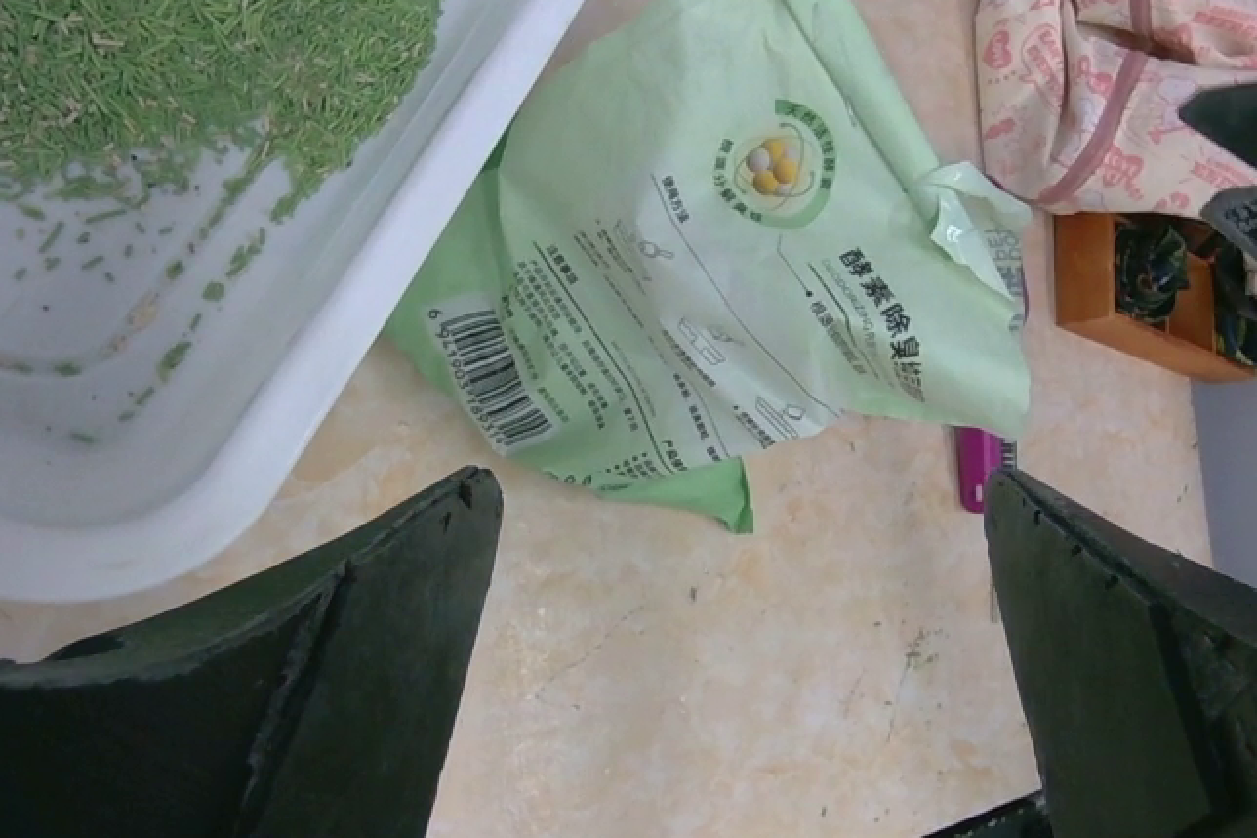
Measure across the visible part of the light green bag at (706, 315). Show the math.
Real span ≈ 21.0 cm
Endpoints: (522, 460), (928, 142)
Span in pixels = √((928 − 522)² + (460 − 142)²) = 516 px
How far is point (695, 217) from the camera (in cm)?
30.6
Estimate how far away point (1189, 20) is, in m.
0.65
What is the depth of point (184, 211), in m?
0.33
